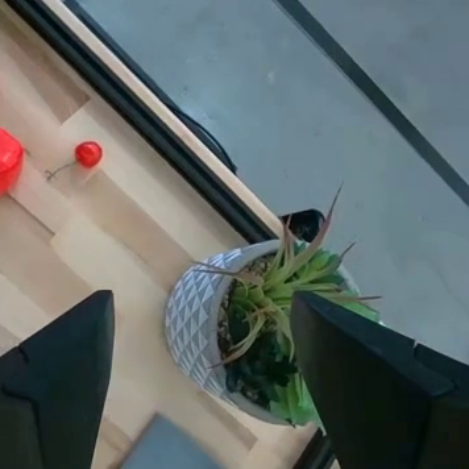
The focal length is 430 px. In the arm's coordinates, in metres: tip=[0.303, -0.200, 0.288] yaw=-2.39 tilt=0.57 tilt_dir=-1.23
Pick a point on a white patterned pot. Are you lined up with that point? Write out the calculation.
White patterned pot: at (194, 303)
Where the gripper would land: (103, 305)
Gap right in the image: about 0.061 m
Gap up in the image: about 0.002 m
Image right, in the arm's axes = (cos(yaw), sin(yaw)) = (cos(-2.39), sin(-2.39)) = (-0.731, -0.683)
Image up, in the arm's axes = (-sin(yaw), cos(yaw)) = (0.683, -0.731)
Move = gap right * image right + gap up * image up = 0.061 * (-0.731, -0.683) + 0.002 * (0.683, -0.731) = (-0.043, -0.043) m
Target = tip + move = (0.303, -0.200) + (-0.043, -0.043) = (0.260, -0.243) m
Length of the move = sqrt((-0.043)^2 + (-0.043)^2) = 0.061 m
Lined up (within 0.02 m)? 0.061 >= 0.02, so no
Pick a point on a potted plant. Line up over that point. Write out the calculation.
Potted plant: at (225, 320)
Where the gripper would land: (103, 305)
Gap right in the image: about 0.072 m
Gap up in the image: about -0.010 m
Image right, in the arm's axes = (cos(yaw), sin(yaw)) = (cos(-2.39), sin(-2.39)) = (-0.731, -0.683)
Image up, in the arm's axes = (-sin(yaw), cos(yaw)) = (0.683, -0.731)
Move = gap right * image right + gap up * image up = 0.072 * (-0.731, -0.683) + (-0.010) * (0.683, -0.731) = (-0.059, -0.042) m
Target = tip + move = (0.303, -0.200) + (-0.059, -0.042) = (0.244, -0.242) m
Length of the move = sqrt((-0.059)^2 + (-0.042)^2) = 0.072 m
Lined up before the move (within 0.02 m)? 0.072 >= 0.02, so no
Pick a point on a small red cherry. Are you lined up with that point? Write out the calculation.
Small red cherry: at (88, 150)
Where the gripper would land: (103, 305)
Gap right in the image: about -0.019 m
Gap up in the image: about 0.138 m
Image right, in the arm's axes = (cos(yaw), sin(yaw)) = (cos(-2.39), sin(-2.39)) = (-0.731, -0.683)
Image up, in the arm's axes = (-sin(yaw), cos(yaw)) = (0.683, -0.731)
Move = gap right * image right + gap up * image up = -0.019 * (-0.731, -0.683) + 0.138 * (0.683, -0.731) = (0.108, -0.088) m
Target = tip + move = (0.303, -0.200) + (0.108, -0.088) = (0.411, -0.288) m
Length of the move = sqrt(0.108^2 + (-0.088)^2) = 0.139 m
Lined up (within 0.02 m)? 0.139 >= 0.02, so no
